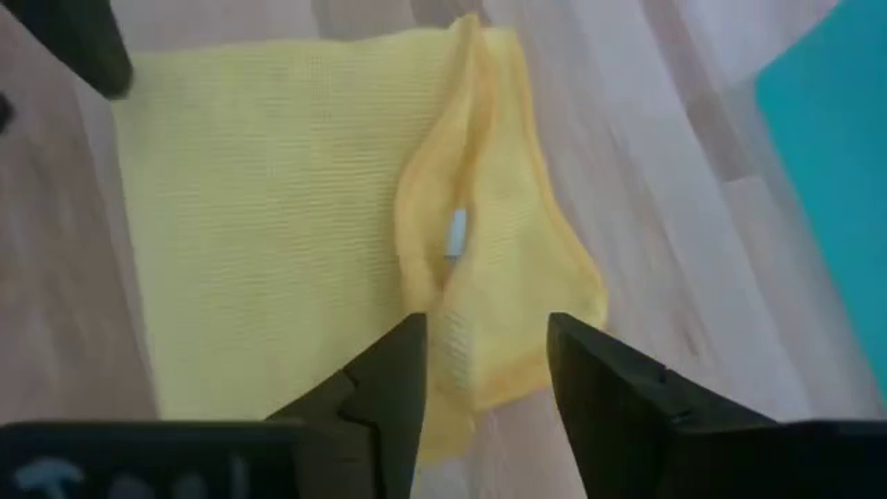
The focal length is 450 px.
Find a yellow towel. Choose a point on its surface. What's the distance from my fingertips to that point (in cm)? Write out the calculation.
Where the fingertips would meet: at (488, 328), depth ~ 10.9 cm
Yellow towel: at (275, 130), depth ~ 16.8 cm
Ahead = object depth - fingertip depth = 16.8 - 10.9 = 5.9 cm
Right of the fingertips ~ -7.5 cm
Down from the fingertips ~ -6.4 cm
Straight-line distance = sqrt(ahead**2 + right**2 + down**2) = sqrt(5.9**2 + (-7.5)**2 + (-6.4)**2) = 11.5 cm
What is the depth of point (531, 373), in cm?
16.2
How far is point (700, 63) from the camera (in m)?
0.25
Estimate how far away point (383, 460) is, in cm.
6.1
